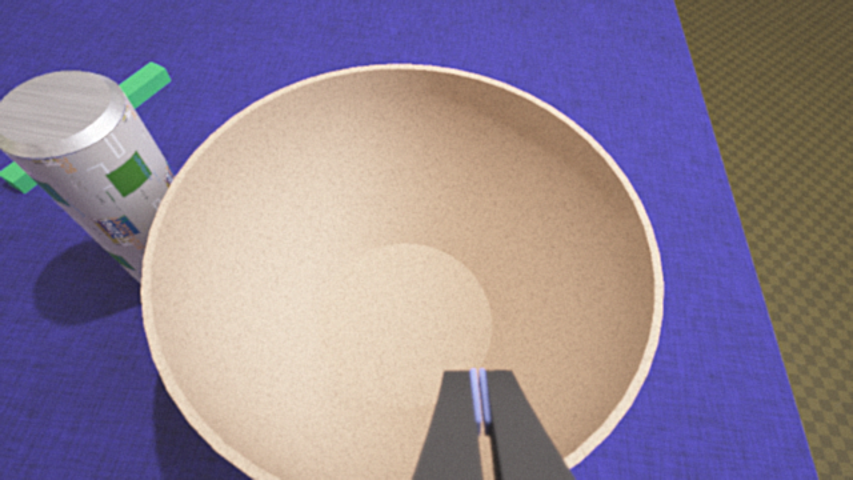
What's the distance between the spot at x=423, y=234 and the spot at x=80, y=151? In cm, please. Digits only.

19.3

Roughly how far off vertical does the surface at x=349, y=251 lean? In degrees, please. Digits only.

47

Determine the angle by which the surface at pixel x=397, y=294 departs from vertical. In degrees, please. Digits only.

90

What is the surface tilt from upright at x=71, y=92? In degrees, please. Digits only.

90

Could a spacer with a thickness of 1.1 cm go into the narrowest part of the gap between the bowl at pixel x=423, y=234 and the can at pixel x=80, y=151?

yes

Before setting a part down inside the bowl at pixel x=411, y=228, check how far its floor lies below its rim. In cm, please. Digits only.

10.3

